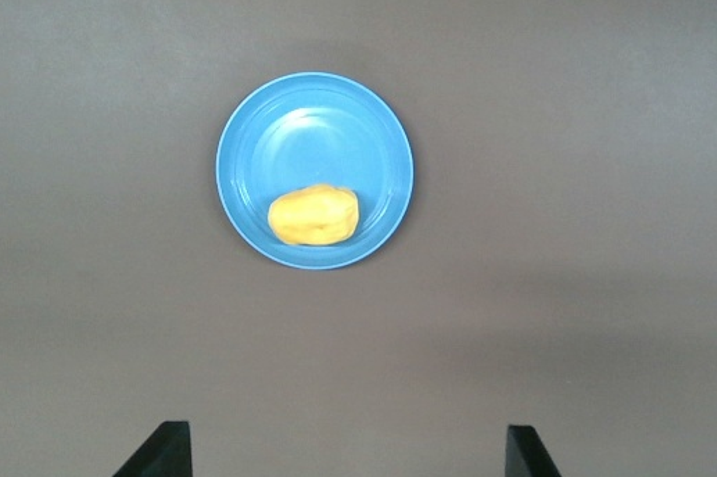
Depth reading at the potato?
approx. 52.1 cm
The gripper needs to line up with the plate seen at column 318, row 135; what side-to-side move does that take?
5.8 cm left
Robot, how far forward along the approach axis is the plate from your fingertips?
approx. 40.6 cm
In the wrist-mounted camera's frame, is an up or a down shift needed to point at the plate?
up
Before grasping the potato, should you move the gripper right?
no
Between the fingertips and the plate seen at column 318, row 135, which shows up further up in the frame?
the plate seen at column 318, row 135
